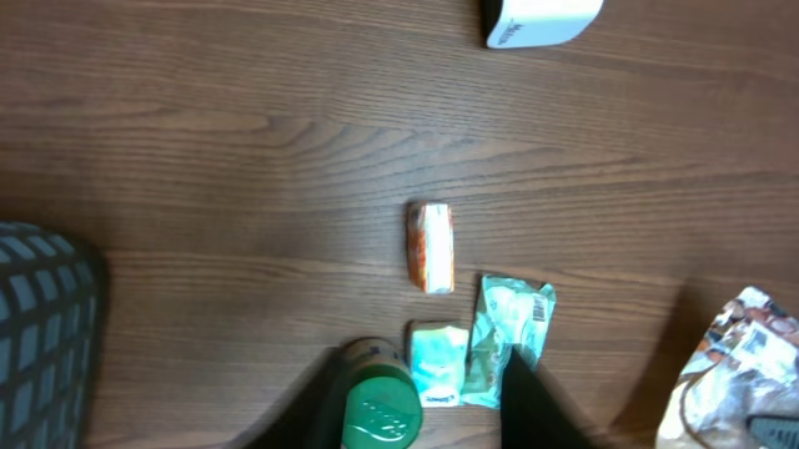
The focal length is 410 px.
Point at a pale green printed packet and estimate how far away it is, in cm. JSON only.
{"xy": [514, 311], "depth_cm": 37.4}
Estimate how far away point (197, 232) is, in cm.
34.8
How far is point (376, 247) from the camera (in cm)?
37.4
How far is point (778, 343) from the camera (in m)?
0.36
